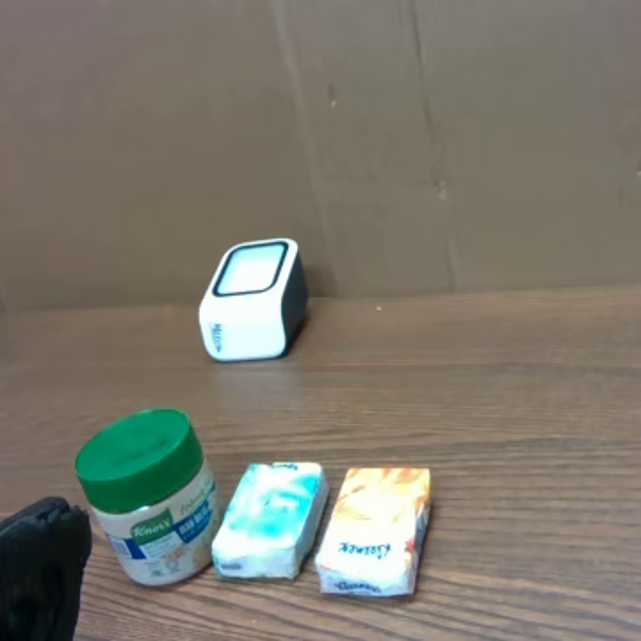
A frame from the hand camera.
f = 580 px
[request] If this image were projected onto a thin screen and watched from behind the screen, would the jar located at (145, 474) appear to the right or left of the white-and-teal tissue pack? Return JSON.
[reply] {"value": "right"}
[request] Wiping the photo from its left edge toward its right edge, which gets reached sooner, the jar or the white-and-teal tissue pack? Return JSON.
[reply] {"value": "the jar"}
